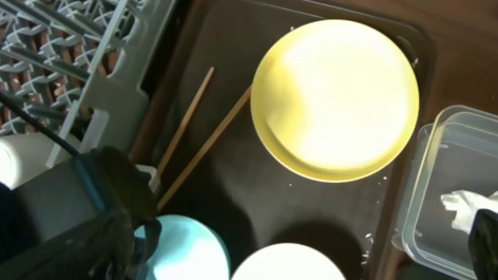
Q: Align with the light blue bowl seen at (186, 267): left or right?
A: left
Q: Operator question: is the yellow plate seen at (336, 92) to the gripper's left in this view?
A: No
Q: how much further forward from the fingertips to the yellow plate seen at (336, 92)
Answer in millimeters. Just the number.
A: 301
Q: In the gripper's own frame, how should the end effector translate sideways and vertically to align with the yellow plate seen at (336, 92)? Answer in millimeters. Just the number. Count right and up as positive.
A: 44, -73
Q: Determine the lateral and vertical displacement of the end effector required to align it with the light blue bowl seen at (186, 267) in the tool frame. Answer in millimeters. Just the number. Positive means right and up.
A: -119, -230
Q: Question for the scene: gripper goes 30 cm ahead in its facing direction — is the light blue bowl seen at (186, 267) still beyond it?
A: No
